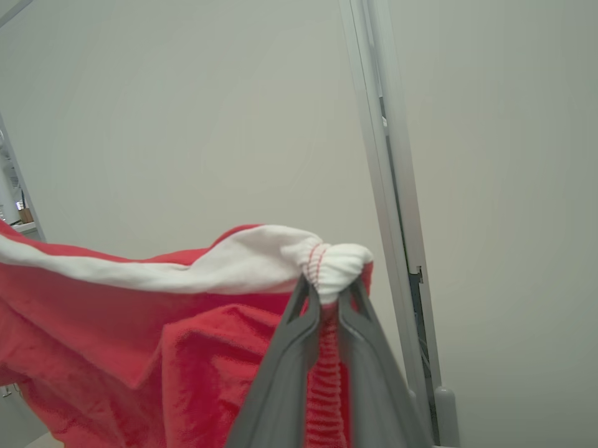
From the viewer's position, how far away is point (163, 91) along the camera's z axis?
2.378 feet

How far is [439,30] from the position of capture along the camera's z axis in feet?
1.616

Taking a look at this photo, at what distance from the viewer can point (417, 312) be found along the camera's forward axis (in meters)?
0.582

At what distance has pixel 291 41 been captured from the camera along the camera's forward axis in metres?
0.592

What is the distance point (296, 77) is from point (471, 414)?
755mm

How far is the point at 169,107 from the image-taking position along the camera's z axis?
0.726m

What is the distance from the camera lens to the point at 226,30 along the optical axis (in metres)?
0.641

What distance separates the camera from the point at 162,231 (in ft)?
2.621

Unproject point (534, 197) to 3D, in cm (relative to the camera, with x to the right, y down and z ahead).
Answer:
(38.0, -4.4, 46.6)

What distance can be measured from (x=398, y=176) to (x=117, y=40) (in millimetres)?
706

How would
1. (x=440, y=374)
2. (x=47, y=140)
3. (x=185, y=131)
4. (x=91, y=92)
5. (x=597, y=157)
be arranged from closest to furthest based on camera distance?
(x=597, y=157), (x=440, y=374), (x=185, y=131), (x=91, y=92), (x=47, y=140)

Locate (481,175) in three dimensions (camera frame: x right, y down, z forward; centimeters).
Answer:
(30.6, -8.3, 49.6)

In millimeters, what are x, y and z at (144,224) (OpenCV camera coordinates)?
(-394, 4, 820)

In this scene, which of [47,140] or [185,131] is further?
[47,140]

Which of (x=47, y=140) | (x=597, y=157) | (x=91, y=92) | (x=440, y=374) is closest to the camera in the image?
(x=597, y=157)

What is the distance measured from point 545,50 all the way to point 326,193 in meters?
0.410

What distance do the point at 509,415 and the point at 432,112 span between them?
1.952ft

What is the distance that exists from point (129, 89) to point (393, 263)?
71.4 cm

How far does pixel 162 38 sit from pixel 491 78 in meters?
0.658

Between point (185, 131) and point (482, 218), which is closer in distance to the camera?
point (482, 218)

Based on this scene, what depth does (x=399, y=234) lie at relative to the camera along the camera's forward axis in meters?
0.572

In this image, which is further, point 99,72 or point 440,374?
point 99,72

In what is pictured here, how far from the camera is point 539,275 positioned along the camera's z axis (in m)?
0.477
